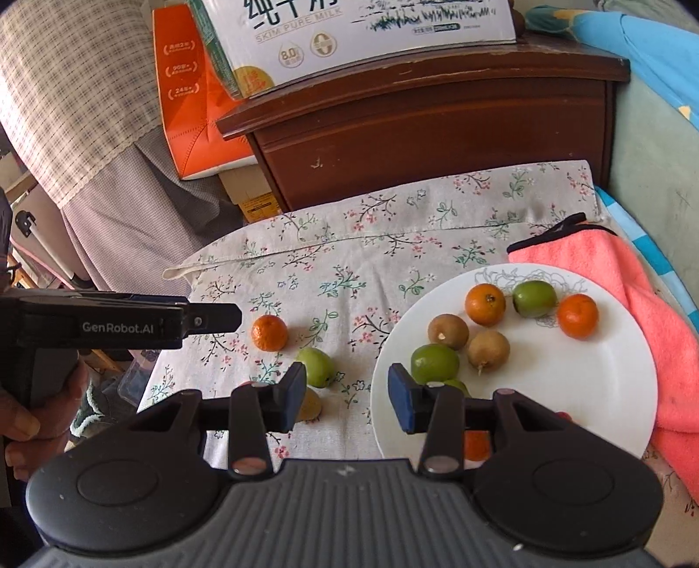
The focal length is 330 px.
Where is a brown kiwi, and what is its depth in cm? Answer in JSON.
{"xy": [448, 330], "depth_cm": 21.2}
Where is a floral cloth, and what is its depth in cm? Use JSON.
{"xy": [340, 271], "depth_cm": 33.6}
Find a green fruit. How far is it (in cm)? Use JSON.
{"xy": [535, 298], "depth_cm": 20.3}
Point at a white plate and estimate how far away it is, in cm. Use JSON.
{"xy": [600, 379], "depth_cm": 16.2}
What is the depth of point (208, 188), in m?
0.527
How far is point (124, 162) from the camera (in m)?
0.426
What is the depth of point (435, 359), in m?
0.199
